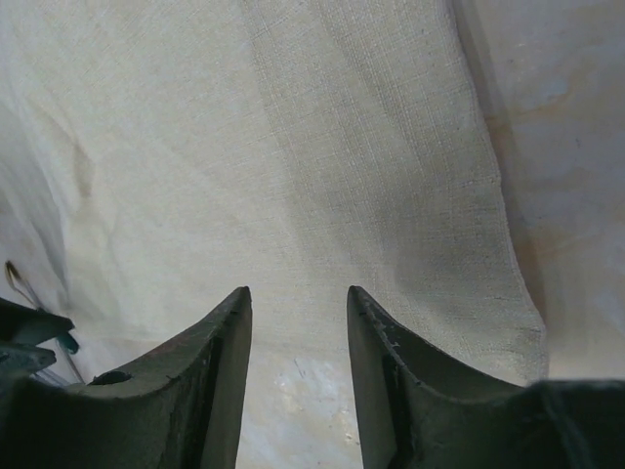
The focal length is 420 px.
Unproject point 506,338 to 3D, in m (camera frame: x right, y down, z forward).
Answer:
(0.067, 0.036, 0.146)

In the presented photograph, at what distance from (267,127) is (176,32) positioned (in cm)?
6.3

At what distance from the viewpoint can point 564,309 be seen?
0.13 metres

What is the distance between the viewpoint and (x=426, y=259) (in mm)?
153

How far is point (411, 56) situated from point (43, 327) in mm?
443

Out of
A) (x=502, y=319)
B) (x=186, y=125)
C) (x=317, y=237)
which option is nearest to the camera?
(x=502, y=319)

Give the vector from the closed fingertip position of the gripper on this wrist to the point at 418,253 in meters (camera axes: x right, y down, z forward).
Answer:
(0.043, -0.015, 0.006)

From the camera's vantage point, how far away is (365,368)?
10.1cm

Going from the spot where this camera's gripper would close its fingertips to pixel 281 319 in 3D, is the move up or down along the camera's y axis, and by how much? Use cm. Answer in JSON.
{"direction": "down", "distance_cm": 2.4}

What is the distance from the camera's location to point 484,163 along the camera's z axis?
12.7 cm

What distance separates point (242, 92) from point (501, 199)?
111mm

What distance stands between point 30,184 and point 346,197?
1.188 ft

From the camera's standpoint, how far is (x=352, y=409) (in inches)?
8.59

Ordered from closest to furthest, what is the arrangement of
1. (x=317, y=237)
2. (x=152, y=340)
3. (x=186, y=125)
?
(x=317, y=237)
(x=186, y=125)
(x=152, y=340)

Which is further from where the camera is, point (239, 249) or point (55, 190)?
point (55, 190)

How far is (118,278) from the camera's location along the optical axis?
34.7cm

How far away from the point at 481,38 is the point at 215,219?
0.15 m

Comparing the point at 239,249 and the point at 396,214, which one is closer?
the point at 396,214

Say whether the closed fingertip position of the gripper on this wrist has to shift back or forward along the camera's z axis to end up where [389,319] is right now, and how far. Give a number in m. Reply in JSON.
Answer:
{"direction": "back", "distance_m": 0.039}

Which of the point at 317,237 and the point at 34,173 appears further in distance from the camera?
the point at 34,173

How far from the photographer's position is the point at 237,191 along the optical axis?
0.20 meters

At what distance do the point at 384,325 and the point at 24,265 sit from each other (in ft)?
1.88

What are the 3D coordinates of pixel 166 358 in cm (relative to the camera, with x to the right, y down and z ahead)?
(-2.9, 2.5, 8.5)

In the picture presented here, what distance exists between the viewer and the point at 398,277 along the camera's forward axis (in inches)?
6.48

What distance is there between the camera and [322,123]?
0.16 metres

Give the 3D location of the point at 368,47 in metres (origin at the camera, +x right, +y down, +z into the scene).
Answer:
(0.018, -0.060, 0.135)

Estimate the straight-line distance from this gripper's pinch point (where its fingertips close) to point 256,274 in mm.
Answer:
78
